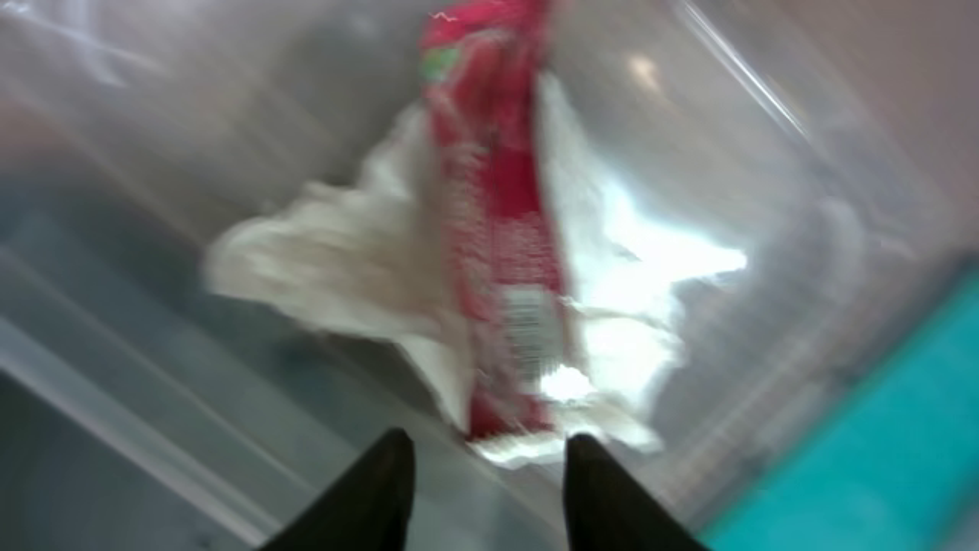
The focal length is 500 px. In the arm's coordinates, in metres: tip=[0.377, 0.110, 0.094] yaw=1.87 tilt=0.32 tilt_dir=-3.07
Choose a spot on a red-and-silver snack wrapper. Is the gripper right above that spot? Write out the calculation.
Red-and-silver snack wrapper: pixel (497, 230)
Where the gripper would land: (476, 375)
Offset right in the image ≈ 0.006 m
Offset up in the image ≈ 0.040 m
Image right, in the arm's axes = (cos(yaw), sin(yaw)) = (cos(1.87), sin(1.87)) = (-0.295, 0.956)
Image up, in the arm's axes = (-sin(yaw), cos(yaw)) = (-0.956, -0.295)
Move = offset right × image right + offset up × image up = 0.006 × (-0.295, 0.956) + 0.040 × (-0.956, -0.295) = (-0.040, -0.006) m
New position = tip + move = (0.377, 0.110) + (-0.040, -0.006) = (0.337, 0.104) m
Distance to move = √((-0.040)² + (-0.006)²) = 0.040 m
Lined up (within 0.02 m)? 0.040 ≥ 0.02, so no
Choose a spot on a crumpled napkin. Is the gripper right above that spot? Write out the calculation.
Crumpled napkin: pixel (369, 276)
Where the gripper would land: (476, 375)
Offset right in the image ≈ -0.030 m
Offset up in the image ≈ 0.028 m
Image right, in the arm's axes = (cos(yaw), sin(yaw)) = (cos(1.87), sin(1.87)) = (-0.295, 0.956)
Image up, in the arm's axes = (-sin(yaw), cos(yaw)) = (-0.956, -0.295)
Move = offset right × image right + offset up × image up = -0.030 × (-0.295, 0.956) + 0.028 × (-0.956, -0.295) = (-0.018, -0.037) m
New position = tip + move = (0.377, 0.110) + (-0.018, -0.037) = (0.359, 0.073) m
Distance to move = √((-0.018)² + (-0.037)²) = 0.041 m
Lined up (within 0.02 m)? 0.041 ≥ 0.02, so no
